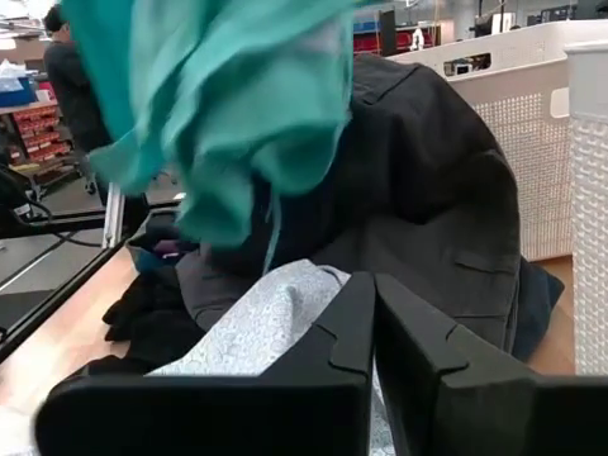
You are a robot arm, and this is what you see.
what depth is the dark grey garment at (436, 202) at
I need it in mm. about 360 millimetres
